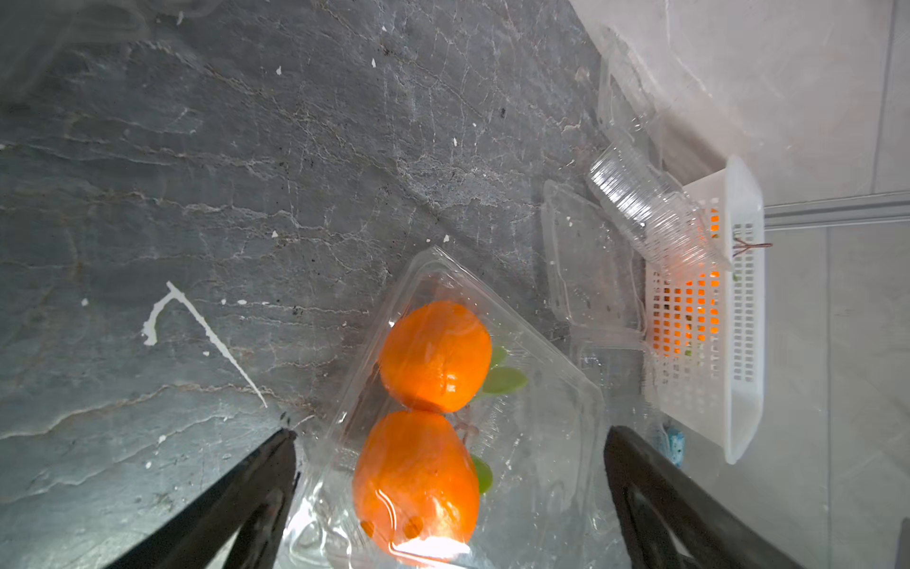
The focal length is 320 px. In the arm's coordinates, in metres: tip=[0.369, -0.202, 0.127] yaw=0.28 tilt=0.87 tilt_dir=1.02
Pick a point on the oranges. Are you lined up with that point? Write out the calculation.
Oranges: at (435, 355)
Where the gripper would land, going straight down: (324, 380)
Offset right in the picture: about 0.032 m
Offset up in the picture: about 0.017 m
Picture right, in the arm's axes = (cos(yaw), sin(yaw)) = (cos(0.28), sin(0.28)) = (0.961, 0.276)
Picture up, in the arm's axes = (-sin(yaw), cos(yaw)) = (-0.276, 0.961)
Move = offset right * picture right + offset up * picture up = 0.032 * (0.961, 0.276) + 0.017 * (-0.276, 0.961) = (0.026, 0.025) m
New position = tip + move = (0.369, -0.202) + (0.026, 0.025) = (0.395, -0.177) m
Distance to move = sqrt(0.026^2 + 0.025^2) = 0.036 m
Lined up (within 0.02 m)? 0.036 >= 0.02, so no
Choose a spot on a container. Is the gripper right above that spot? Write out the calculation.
Container: at (542, 418)
Where the gripper would land, going straight down: (324, 380)
Offset right in the picture: about 0.209 m
Offset up in the picture: about -0.068 m
Picture right, in the arm's axes = (cos(yaw), sin(yaw)) = (cos(0.28), sin(0.28)) = (0.961, 0.276)
Picture up, in the arm's axes = (-sin(yaw), cos(yaw)) = (-0.276, 0.961)
Move = offset right * picture right + offset up * picture up = 0.209 * (0.961, 0.276) + (-0.068) * (-0.276, 0.961) = (0.220, -0.008) m
New position = tip + move = (0.369, -0.202) + (0.220, -0.008) = (0.589, -0.210) m
Distance to move = sqrt(0.220^2 + (-0.008)^2) = 0.220 m
Lined up (within 0.02 m)? 0.220 >= 0.02, so no
